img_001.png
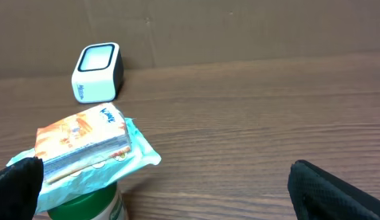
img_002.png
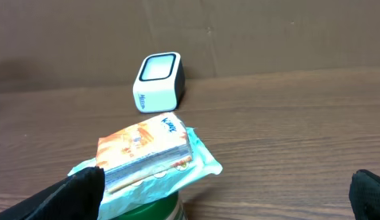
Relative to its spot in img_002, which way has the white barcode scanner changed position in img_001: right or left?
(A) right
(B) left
(B) left
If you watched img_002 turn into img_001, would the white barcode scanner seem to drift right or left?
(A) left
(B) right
(A) left
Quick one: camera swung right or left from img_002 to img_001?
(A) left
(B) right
(B) right
